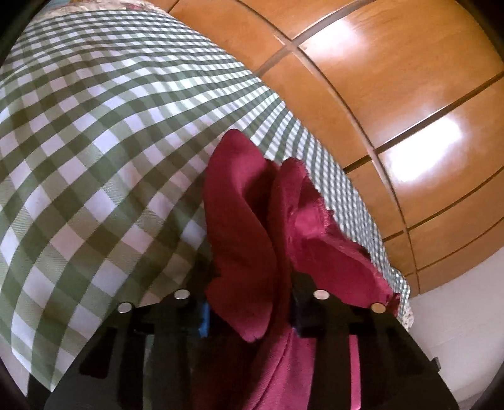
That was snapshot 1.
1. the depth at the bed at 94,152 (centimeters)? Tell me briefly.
That's 8.4 cm.
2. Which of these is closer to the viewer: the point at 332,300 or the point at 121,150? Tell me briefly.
The point at 332,300, by the look of it.
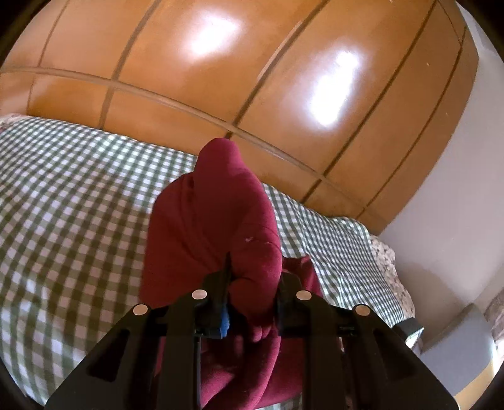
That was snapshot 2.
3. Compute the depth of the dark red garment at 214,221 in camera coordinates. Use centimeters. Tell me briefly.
Around 12.5 cm.
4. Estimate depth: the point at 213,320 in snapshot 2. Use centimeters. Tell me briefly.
Maybe 6.5 cm.
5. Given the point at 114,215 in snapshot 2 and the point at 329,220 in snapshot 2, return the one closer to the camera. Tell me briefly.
The point at 114,215 in snapshot 2, it seems.
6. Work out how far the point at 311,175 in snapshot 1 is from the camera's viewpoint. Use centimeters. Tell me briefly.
34.5 cm from the camera.
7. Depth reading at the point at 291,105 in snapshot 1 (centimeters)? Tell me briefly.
I'd estimate 46.6 cm.
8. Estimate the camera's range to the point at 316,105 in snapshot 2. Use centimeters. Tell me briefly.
Around 52.8 cm.
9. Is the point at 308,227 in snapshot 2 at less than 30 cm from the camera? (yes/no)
no
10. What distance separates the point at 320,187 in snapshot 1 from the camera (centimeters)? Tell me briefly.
It's about 35.0 cm away.
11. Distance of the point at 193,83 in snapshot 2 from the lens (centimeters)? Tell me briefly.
That's 41.6 cm.
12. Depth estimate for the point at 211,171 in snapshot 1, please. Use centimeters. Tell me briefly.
The point at 211,171 in snapshot 1 sits about 13.4 cm away.
